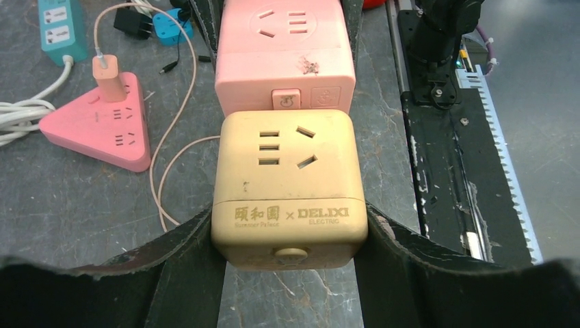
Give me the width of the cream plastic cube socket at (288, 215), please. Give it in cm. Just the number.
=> 5.3
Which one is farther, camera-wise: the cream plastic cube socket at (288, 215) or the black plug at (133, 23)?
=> black plug
